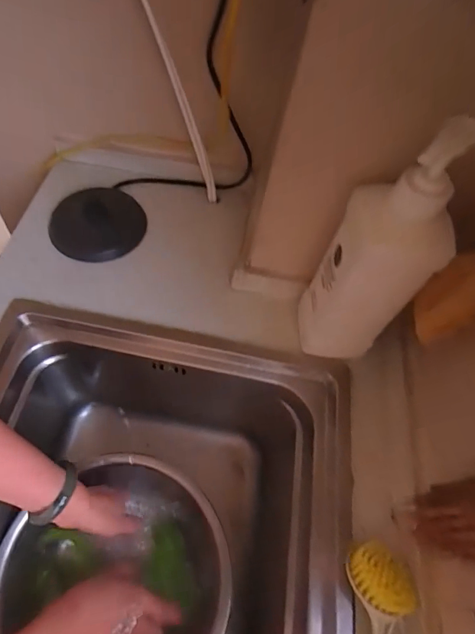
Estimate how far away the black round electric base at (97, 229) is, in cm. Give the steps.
Opposite edges: (48, 225), (147, 225)
Actual span: about 14.7 cm
Span in pixels = 147 - 48 = 99 px
Focal length: about 390 px
Distance = focal length * actual span / span in pixels = 390 * 14.7 / 99 = 57.9 cm
